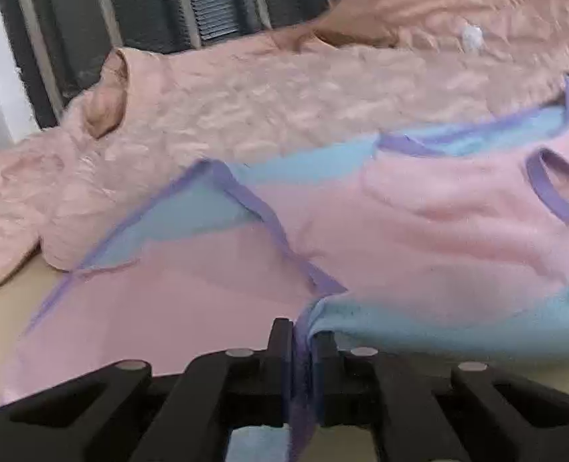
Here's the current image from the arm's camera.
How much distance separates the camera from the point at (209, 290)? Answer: approximately 11.2 inches
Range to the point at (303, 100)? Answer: approximately 22.3 inches
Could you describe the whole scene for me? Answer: A dark gripper at the bottom of the view is right up against a soft pink cloth item with light blue areas and purple trim. Behind it lies a large, rumpled peach-pink textile with a textured surface. Some dark upright shapes and a bright patch are visible at the upper left.
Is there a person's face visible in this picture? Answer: No, there is no face visible in the picture.
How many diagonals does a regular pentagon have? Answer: A regular pentagon has five diagonals.
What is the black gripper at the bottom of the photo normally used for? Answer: It is normally used for grasping and moving objects.
